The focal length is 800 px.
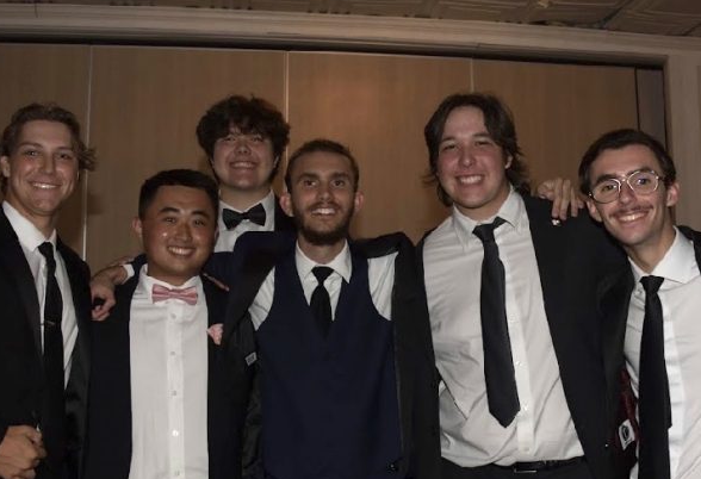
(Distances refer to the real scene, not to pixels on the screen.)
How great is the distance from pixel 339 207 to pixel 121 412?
864 millimetres

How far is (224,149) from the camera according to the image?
3442 mm

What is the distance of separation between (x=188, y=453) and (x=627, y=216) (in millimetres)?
1390

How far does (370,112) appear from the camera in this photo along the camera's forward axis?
199 inches

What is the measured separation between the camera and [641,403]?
2.06 metres

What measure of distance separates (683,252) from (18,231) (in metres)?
1.86

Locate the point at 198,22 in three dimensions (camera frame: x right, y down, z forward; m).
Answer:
(-0.88, -1.27, 4.76)

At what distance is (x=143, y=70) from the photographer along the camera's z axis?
4.95 m

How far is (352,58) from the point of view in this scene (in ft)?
16.6

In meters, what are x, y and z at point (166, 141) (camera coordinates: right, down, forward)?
(-1.12, -0.59, 4.94)

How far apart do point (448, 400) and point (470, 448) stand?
0.17m

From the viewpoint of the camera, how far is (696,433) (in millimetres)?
1994

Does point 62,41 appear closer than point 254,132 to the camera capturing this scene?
No

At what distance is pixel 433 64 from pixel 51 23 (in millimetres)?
2275

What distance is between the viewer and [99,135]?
4.91 metres

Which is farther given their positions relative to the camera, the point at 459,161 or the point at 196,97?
the point at 196,97

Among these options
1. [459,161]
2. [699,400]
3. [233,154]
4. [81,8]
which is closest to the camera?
[699,400]

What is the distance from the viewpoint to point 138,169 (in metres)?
4.92

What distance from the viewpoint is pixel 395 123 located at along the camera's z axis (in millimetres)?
5064

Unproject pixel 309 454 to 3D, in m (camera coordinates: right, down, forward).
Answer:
(-0.12, 0.61, 2.23)

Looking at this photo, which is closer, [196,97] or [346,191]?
[346,191]

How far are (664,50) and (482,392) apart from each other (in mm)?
3677

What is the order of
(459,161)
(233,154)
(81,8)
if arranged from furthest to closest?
(81,8) > (233,154) > (459,161)
